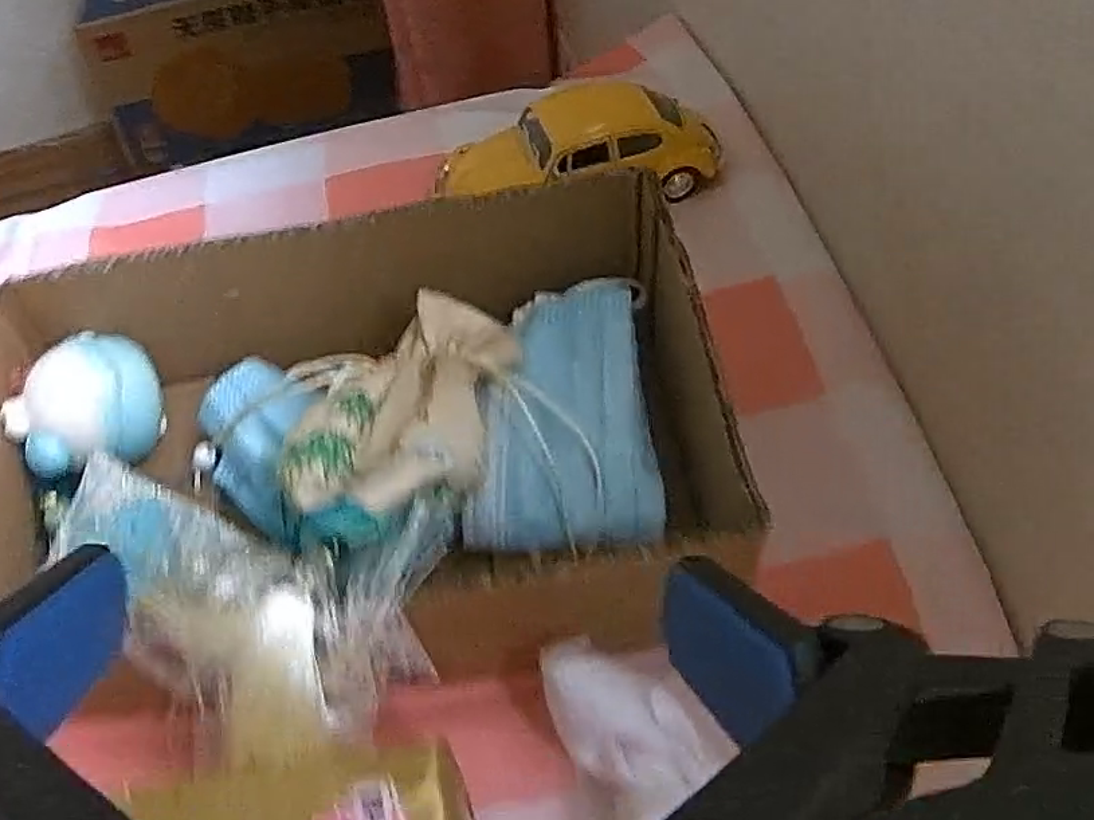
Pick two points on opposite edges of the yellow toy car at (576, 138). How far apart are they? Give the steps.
Physical span ~ 9.7 cm
Edges: (486, 136), (720, 142)
Span in the image = sqrt((720 - 486)**2 + (142 - 136)**2) = 234 px
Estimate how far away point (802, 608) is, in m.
0.27
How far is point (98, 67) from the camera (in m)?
1.02
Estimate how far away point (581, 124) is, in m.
0.38
